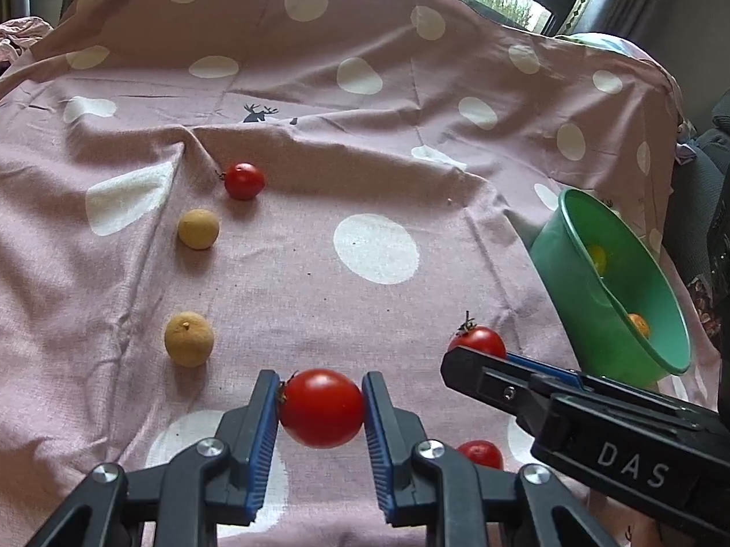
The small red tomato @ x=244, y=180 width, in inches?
1.1 in
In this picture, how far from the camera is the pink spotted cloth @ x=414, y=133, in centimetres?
39.8 cm
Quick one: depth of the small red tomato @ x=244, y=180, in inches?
9.6 in
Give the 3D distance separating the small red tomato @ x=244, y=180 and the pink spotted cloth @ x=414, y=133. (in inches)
10.1 in
